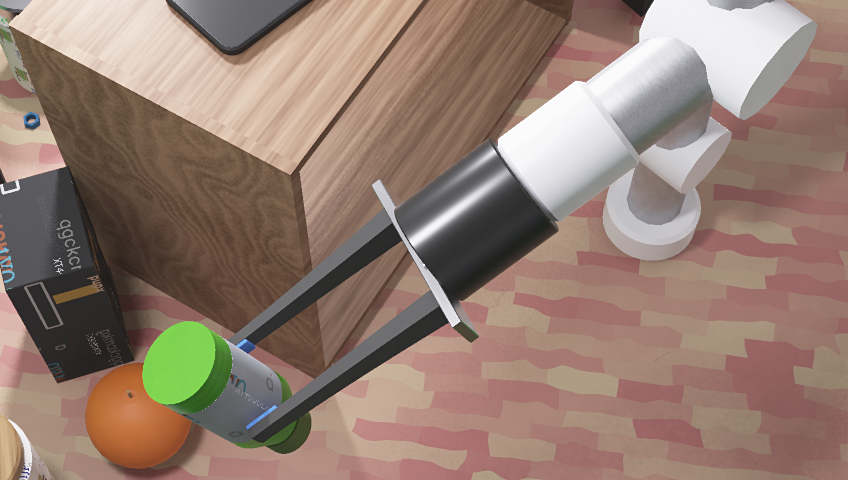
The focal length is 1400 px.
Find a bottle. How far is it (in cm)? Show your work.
Location: (218, 386)
Endpoints: (208, 429), (249, 355)
Span in the image = √((249 − 208)² + (429 − 355)²) = 85 px
Physical span ≈ 4.3 cm
Distance = focal length × physical span ÷ span in the image = 1400 × 4.3 ÷ 85 = 70.8 cm
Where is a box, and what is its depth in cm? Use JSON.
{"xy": [60, 276], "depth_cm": 97.0}
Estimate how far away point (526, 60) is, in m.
1.249
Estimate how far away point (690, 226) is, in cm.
114.0
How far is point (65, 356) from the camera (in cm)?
107.1
